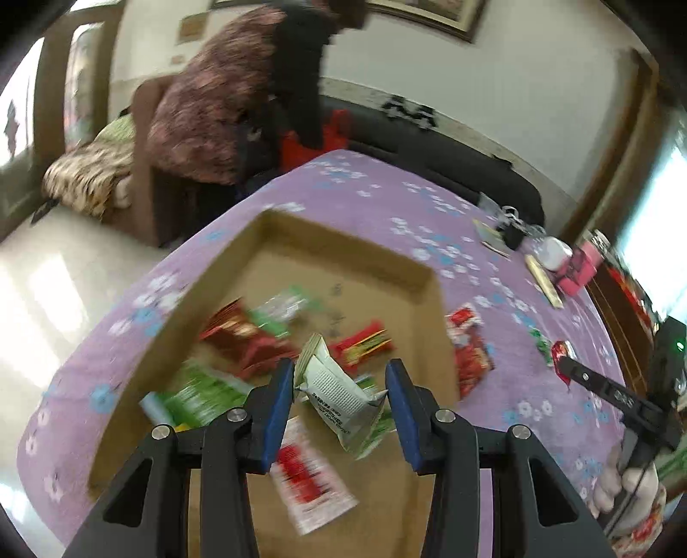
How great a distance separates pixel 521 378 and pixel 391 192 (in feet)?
1.387

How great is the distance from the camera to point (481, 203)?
112.6 cm

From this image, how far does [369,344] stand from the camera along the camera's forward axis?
0.679ft

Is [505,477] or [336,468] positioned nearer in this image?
[505,477]

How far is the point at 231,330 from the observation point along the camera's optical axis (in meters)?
0.162

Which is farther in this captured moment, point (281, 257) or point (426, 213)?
point (426, 213)

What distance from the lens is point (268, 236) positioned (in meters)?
0.282

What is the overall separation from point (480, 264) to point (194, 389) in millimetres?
444

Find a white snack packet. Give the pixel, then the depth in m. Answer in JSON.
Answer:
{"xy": [338, 393], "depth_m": 0.121}

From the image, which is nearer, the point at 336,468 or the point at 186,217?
the point at 336,468

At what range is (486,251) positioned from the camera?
1.503 feet

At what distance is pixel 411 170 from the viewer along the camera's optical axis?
1.301 meters

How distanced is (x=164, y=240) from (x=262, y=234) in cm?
125.9

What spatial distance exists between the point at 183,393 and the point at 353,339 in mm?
130

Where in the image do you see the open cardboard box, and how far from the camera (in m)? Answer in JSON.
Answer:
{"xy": [348, 253], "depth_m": 0.284}

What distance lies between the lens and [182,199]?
1.139 metres

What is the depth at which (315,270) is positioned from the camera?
27.5 centimetres

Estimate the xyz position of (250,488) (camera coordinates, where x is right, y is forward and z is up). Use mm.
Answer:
(-54, 121, -116)

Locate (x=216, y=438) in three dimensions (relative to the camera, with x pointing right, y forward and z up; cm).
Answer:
(-3.5, 6.1, -4.0)
